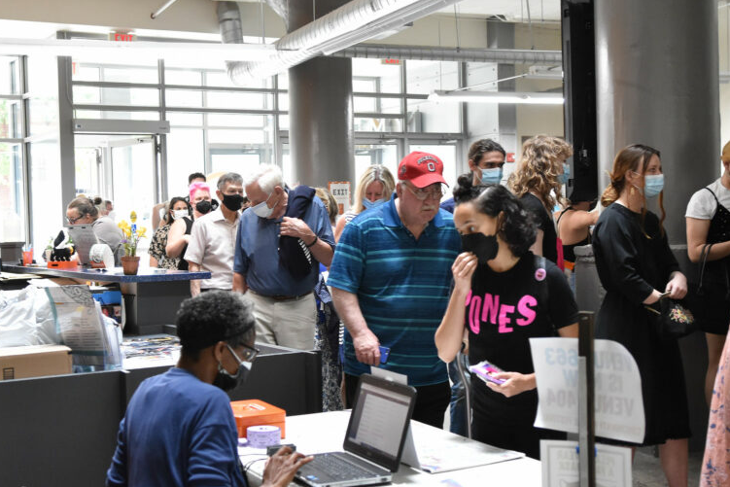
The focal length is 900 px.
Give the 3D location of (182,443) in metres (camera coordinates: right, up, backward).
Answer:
(-0.41, -0.45, -2.00)

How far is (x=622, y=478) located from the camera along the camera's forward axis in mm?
1282

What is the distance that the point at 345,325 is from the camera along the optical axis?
10.7ft

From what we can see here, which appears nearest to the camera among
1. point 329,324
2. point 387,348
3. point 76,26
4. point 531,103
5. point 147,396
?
point 147,396

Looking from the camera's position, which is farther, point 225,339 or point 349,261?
point 349,261

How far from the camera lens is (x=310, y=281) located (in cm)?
471

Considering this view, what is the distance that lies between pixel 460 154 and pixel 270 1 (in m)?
5.09

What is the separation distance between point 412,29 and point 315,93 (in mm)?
3450

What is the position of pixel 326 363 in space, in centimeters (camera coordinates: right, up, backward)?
(-20, -62, -469)

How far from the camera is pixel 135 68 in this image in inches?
503

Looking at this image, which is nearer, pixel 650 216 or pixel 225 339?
pixel 225 339

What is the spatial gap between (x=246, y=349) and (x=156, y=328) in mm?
3274

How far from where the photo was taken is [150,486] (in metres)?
2.01

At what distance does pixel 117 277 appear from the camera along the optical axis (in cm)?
523

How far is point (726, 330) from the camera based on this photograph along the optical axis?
15.7ft

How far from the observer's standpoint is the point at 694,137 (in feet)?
17.5

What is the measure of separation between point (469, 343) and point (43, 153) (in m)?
11.1

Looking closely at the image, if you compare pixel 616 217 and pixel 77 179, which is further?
pixel 77 179

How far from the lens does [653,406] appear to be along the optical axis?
153 inches

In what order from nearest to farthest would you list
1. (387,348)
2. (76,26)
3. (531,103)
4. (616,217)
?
(387,348), (616,217), (76,26), (531,103)

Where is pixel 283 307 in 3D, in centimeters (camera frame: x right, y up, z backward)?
(-43, -34, -469)

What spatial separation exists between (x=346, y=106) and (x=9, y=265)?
513cm

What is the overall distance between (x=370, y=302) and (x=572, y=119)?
2.81m
